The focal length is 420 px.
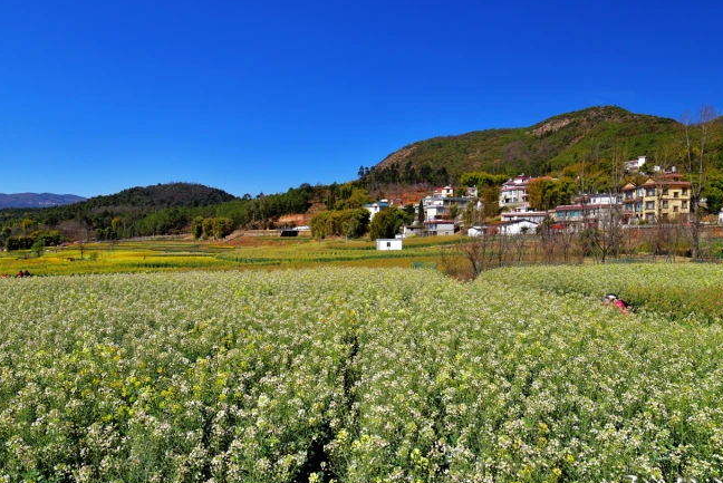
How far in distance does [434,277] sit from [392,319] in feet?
37.2

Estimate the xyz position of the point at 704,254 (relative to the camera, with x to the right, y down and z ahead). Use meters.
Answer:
(28.50, 1.22, 35.52)

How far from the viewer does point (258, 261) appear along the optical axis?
47.8m

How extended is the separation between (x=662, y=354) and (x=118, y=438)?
8315mm

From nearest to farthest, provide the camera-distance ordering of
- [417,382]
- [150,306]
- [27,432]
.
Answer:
[27,432] → [417,382] → [150,306]

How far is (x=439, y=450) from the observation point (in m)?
4.41

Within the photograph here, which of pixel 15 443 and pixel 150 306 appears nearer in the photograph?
pixel 15 443

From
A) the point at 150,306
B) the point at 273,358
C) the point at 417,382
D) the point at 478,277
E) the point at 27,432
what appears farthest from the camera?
the point at 478,277

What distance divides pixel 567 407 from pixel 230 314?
8.00 m

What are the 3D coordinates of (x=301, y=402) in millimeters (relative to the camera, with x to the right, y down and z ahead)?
(-703, 1893, 4812)

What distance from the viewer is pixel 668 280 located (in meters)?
16.9

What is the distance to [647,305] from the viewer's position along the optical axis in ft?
45.8

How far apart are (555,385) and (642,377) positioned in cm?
129

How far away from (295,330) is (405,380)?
4.07 m

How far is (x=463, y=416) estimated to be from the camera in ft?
15.8

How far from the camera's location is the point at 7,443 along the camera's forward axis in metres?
3.86

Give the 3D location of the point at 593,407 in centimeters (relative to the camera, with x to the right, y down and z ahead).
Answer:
(270, 195, 488)

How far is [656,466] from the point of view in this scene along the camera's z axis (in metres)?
3.73

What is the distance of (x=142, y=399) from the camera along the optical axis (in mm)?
5181

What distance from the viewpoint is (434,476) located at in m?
3.69

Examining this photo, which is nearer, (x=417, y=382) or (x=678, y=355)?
(x=417, y=382)

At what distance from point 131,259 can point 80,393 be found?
179ft

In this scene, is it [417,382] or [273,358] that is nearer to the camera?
[417,382]
